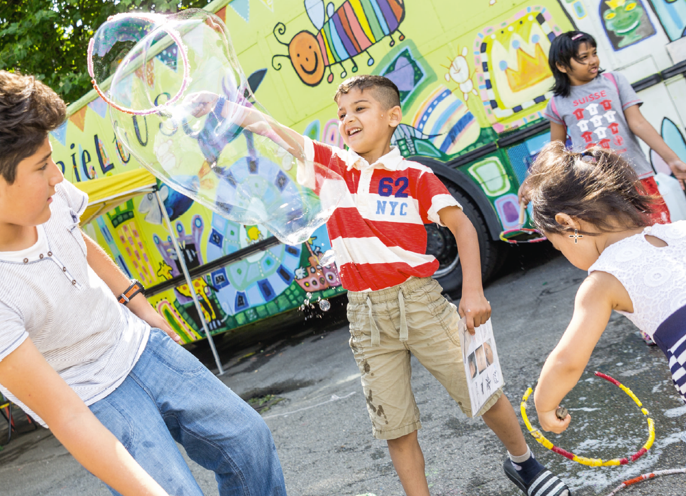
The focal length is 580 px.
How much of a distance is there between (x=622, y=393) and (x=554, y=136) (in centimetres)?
172

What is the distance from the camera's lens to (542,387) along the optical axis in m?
1.62

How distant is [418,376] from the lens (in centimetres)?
404

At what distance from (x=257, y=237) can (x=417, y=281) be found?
4.13m

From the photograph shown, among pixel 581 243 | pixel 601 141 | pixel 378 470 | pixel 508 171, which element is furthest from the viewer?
pixel 508 171

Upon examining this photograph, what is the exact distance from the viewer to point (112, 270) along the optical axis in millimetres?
2109

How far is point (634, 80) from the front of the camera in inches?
169

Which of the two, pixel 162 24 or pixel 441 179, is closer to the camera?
pixel 162 24

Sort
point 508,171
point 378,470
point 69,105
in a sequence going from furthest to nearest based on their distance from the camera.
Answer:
point 69,105 → point 508,171 → point 378,470

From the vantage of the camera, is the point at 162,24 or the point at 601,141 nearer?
the point at 162,24

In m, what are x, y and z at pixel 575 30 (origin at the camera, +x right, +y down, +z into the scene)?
(1.72, -1.60, 4.30)

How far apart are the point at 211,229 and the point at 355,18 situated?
9.17ft

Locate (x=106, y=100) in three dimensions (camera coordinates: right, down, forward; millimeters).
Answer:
(-821, -511, 2023)

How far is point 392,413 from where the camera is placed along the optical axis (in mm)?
2240

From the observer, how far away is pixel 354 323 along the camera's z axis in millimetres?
2367

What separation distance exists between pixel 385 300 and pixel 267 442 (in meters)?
0.71

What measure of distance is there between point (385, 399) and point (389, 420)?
0.25ft

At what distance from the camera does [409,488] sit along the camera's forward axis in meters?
2.19

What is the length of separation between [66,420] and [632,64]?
4383 mm

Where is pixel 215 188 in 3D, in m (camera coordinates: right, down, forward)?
(-0.52, -0.24, 2.38)

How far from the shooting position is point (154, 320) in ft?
6.97

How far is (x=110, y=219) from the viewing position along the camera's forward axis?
25.2ft

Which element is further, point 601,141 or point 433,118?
point 433,118
